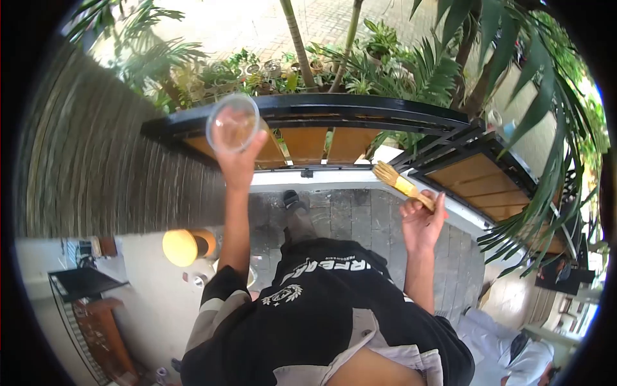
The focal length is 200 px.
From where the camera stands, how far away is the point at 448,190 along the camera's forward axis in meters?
0.971

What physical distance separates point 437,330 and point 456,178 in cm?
94.1

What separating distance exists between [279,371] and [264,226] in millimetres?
1355

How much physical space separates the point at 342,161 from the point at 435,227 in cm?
74.2

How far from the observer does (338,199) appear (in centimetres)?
144.4

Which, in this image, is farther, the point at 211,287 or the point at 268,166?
the point at 268,166

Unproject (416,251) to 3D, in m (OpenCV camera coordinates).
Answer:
(0.197, 0.103, 0.332)

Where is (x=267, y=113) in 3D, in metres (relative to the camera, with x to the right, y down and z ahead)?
(-0.116, -0.213, 0.458)

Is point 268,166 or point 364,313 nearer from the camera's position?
point 364,313

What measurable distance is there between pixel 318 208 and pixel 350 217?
0.801ft

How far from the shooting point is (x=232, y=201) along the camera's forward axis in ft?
1.030

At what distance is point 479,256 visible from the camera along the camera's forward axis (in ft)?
4.951

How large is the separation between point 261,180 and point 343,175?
0.486m

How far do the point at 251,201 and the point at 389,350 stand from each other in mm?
1490

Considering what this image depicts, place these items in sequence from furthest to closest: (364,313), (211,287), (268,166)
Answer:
(268,166) > (211,287) > (364,313)

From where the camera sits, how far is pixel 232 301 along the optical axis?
9.19 inches

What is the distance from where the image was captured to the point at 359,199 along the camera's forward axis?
4.707ft

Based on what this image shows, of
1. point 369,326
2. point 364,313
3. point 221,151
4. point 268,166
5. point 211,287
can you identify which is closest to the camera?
point 369,326

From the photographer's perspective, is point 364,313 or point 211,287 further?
point 211,287

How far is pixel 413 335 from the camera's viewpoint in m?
0.166

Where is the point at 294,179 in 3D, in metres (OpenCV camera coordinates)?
(-0.110, -0.105, 1.142)

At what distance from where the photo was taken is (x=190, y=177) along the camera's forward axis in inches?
29.39

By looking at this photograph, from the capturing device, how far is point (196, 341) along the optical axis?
0.154m
